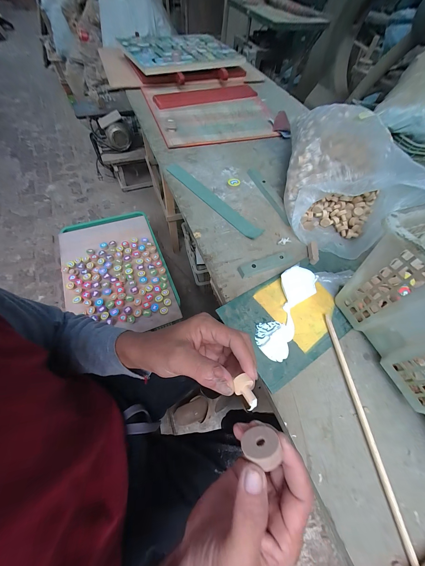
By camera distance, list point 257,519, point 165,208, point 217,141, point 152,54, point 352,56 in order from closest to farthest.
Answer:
point 257,519
point 217,141
point 152,54
point 165,208
point 352,56

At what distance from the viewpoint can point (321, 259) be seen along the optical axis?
0.406 metres

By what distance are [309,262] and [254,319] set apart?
6.69 inches

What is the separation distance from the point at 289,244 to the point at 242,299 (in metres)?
0.165

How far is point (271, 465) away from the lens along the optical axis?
154 mm

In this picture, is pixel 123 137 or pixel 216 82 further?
pixel 123 137

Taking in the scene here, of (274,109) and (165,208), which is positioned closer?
(274,109)

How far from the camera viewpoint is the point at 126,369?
283 mm

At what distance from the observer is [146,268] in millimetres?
890

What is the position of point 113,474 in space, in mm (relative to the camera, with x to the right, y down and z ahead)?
(-136, 263, 280)

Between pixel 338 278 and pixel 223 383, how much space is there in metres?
0.301

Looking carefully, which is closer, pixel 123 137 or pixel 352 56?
pixel 123 137

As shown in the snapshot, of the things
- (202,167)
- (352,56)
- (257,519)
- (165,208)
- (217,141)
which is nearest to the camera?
(257,519)

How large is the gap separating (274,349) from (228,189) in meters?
0.380

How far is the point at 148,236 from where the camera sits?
100.9 cm

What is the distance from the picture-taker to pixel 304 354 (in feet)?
1.028

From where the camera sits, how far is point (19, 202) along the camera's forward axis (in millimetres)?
1439

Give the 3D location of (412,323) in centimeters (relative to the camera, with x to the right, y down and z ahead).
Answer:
(24.7, 5.0, 25.3)

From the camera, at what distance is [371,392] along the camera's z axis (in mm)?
297

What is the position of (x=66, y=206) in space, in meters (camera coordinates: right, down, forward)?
(-1.050, -0.550, 1.467)

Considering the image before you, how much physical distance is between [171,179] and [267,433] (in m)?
0.524

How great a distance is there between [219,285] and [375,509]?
0.338m

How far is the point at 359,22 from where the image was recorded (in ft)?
4.222
